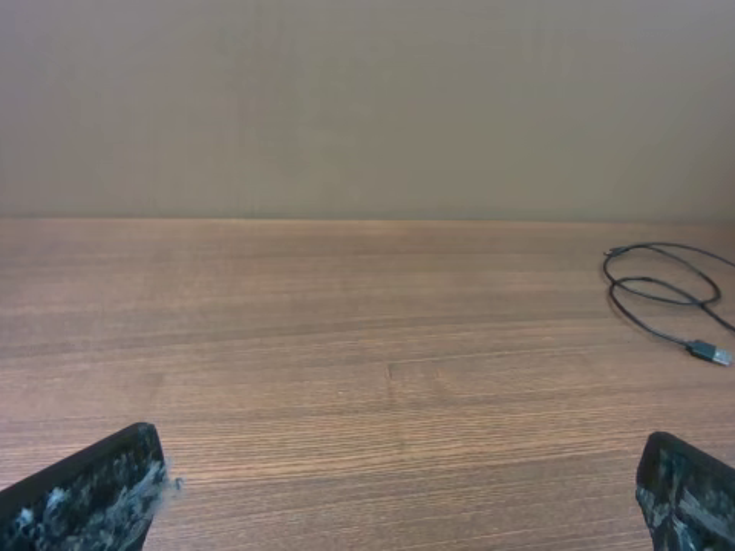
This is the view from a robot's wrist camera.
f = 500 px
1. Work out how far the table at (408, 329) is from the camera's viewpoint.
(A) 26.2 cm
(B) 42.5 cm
B
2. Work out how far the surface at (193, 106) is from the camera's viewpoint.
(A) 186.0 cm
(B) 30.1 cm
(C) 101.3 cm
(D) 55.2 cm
D
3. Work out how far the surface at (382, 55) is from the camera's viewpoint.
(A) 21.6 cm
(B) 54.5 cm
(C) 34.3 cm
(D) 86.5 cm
B
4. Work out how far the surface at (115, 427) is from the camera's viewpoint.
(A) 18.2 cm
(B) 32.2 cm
B
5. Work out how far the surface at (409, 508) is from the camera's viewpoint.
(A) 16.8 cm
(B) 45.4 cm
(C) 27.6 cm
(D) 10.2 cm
C
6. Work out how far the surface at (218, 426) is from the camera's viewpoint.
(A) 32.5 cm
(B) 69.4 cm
A
